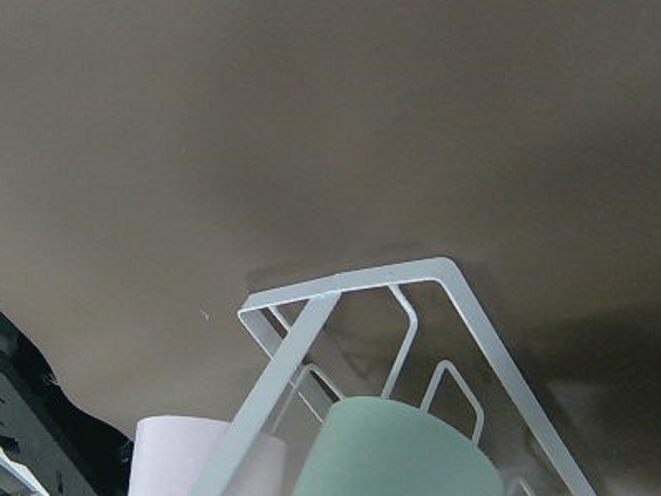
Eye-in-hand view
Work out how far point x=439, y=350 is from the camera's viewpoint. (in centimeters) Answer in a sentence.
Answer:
The depth of point x=439, y=350 is 38.2 cm.
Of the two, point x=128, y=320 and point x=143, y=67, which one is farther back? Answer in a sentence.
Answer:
Between point x=143, y=67 and point x=128, y=320, the one that lies farther from the camera is point x=128, y=320.
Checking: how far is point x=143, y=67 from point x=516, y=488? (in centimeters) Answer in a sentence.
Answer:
distance from point x=143, y=67 to point x=516, y=488 is roughly 29.6 cm
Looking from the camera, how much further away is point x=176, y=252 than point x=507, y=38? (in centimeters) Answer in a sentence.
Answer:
Taking point x=507, y=38 as the reference, point x=176, y=252 is farther away by 16.4 cm.
